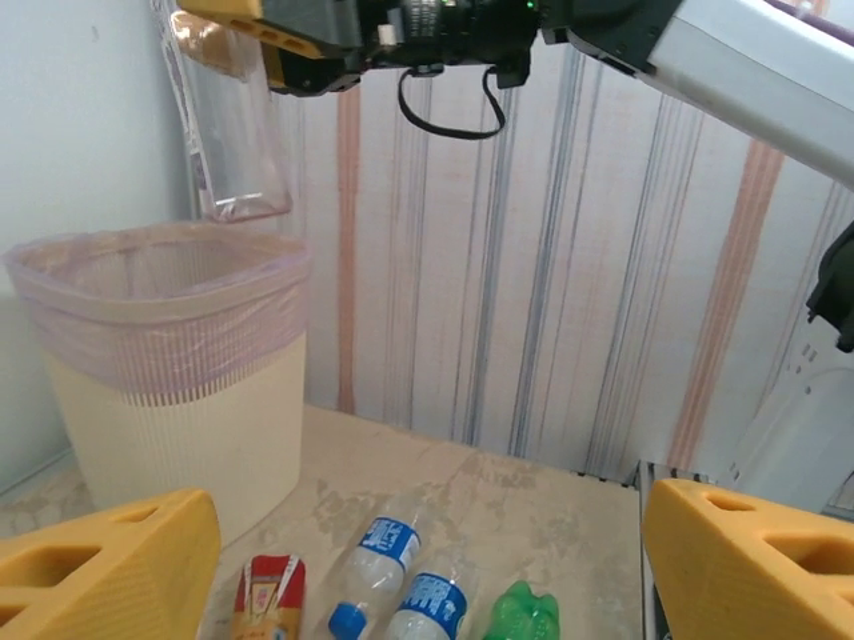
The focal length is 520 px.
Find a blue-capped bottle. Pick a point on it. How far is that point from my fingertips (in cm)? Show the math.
Where the fingertips would meet: pixel (426, 506), depth ≈ 9.4 cm
Blue-capped bottle: pixel (375, 570), depth ≈ 49.0 cm
Forward = object depth - fingertip depth = 49.0 - 9.4 = 39.6 cm
Right of the fingertips ≈ -4.4 cm
Down from the fingertips ≈ 20.6 cm
Distance = sqrt(forward^2 + right^2 + down^2) = sqrt(39.6^2 + (-4.4)^2 + 20.6^2) = 44.9 cm
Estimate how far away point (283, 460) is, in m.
0.591
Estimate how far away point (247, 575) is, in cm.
46.6
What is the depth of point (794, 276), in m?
0.609
